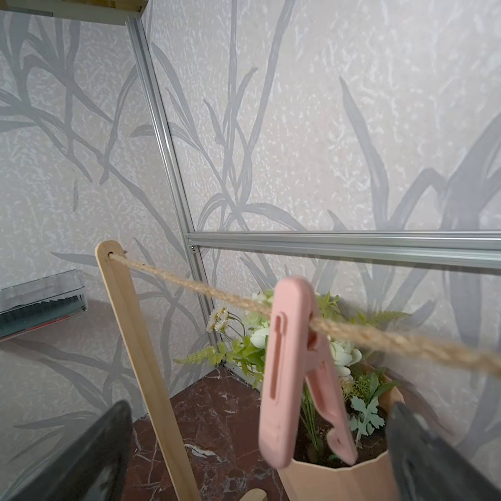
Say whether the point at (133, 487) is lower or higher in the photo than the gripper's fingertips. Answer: lower
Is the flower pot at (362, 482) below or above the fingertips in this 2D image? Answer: below
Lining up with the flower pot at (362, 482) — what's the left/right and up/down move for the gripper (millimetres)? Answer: 118 to the right / 271 down
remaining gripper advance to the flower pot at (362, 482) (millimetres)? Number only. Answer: 114
